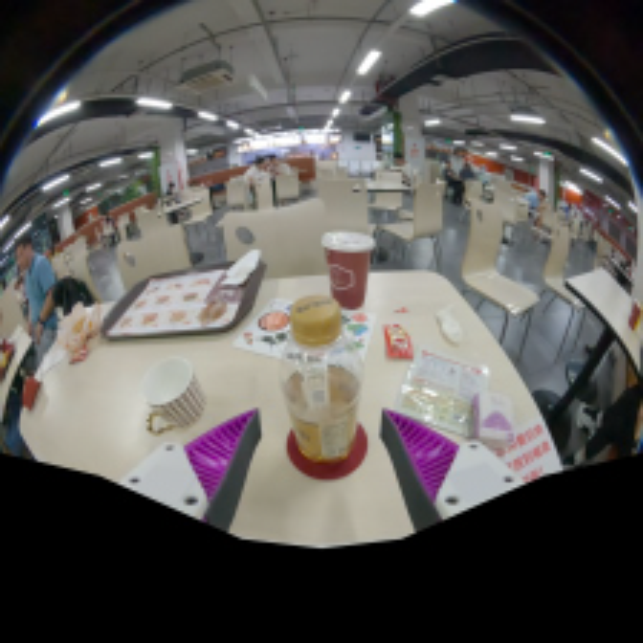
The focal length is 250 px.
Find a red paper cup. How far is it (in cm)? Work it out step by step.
Location: (348, 271)
Opposite edges: (327, 266), (367, 272)
Apparent size = √((367 - 327)² + (272 - 266)²) = 40 px
True size ≈ 6.7 cm
Depth = focal length × true size / apparent size = 250 × 6.7 / 40 = 41.9 cm
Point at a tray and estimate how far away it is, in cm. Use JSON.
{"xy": [179, 299], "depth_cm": 52.2}
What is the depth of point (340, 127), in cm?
567.8
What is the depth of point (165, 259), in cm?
73.8
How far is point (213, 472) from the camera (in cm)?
8.0
